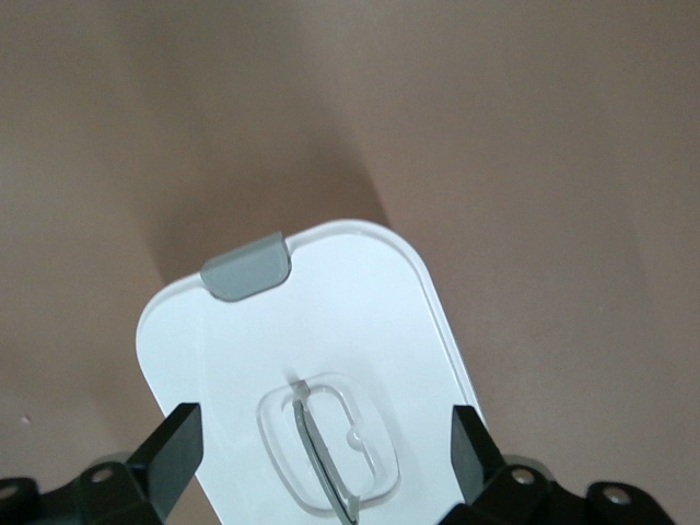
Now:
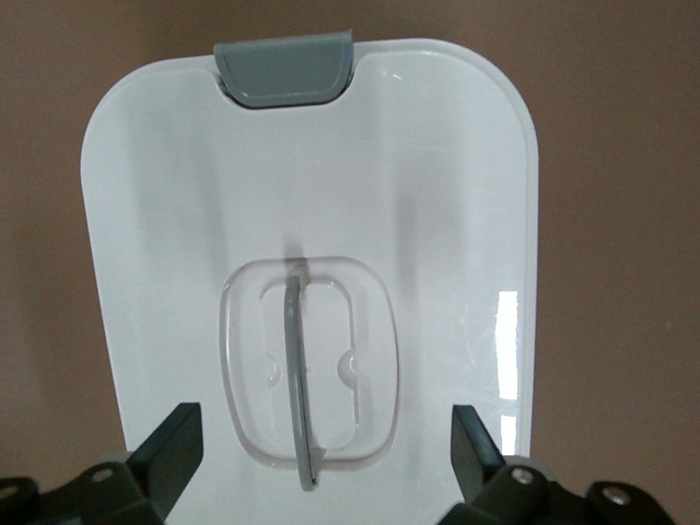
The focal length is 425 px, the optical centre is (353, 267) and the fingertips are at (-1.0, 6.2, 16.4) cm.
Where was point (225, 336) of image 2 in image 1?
[267, 441]
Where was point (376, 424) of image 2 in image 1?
[387, 469]
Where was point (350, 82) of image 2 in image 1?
[291, 267]
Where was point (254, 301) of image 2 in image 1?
[278, 414]
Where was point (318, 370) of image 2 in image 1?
[335, 446]
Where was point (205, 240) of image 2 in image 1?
[233, 388]
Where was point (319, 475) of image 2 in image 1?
[359, 514]
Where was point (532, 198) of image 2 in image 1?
[432, 299]
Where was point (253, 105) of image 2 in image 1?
[235, 299]
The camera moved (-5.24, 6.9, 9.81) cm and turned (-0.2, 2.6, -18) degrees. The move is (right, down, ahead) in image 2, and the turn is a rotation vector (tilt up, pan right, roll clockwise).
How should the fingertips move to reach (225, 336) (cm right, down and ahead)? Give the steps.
Same point in image 1: (267, 441)
Lens distortion: small
Corrected for the turn = (267, 441) rotated by (0.2, -2.6, 18) degrees = (197, 403)
Parallax in y = 403 - 336 = 67 px
Pixels from centre = 403 - 267 = 136 px
Depth = (focal length × move down - pixels from centre × move ahead) / parallax = (425 × 6.9 - 136 × 9.81) / 67 = (2932.5 - 1334.16) / 67 = 1598.34 / 67 = 23.9 cm
Right of the camera = (x - centre x) × depth / focal length = (225 - 353) × 23.9 / 425 = -7.2 cm
Down from the camera = (y - centre y) × depth / focal length = (336 - 267) × 23.9 / 425 = 3.9 cm
From the fingertips = (right, down, depth) - fingertips = (-7.2, 3.9, 23.9) - (-1.0, 6.2, 16.4) = (-6.2, -2.3, 7.5) cm
If I closed now, would that point be between the fingertips? no
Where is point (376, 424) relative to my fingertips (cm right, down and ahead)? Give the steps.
Same point in image 1: (387, 469)
Lens distortion: small
Corrected for the turn = (387, 469) rotated by (0.2, -2.6, 18) degrees = (304, 465)
Parallax in x = 304 - 376 = -72 px
Pixels from centre = 304 - 353 = -49 px
Depth = (focal length × move right - pixels from centre × move ahead) / parallax = (425 × (-5.24) - (-49) × 9.81) / (-72) = (-2227 - (-480.69)) / (-72) = -1746.31 / (-72) = 24.3 cm
Right of the camera = (x - centre x) × depth / focal length = (376 - 353) × 24.3 / 425 = 1.3 cm
Down from the camera = (y - centre y) × depth / focal length = (424 - 267) × 24.3 / 425 = 9.0 cm
From the fingertips = (right, down, depth) - fingertips = (1.3, 9.0, 24.3) - (-1.0, 6.2, 16.4) = (2.3, 2.8, 7.9) cm
If I closed now, would that point be between the fingertips? no
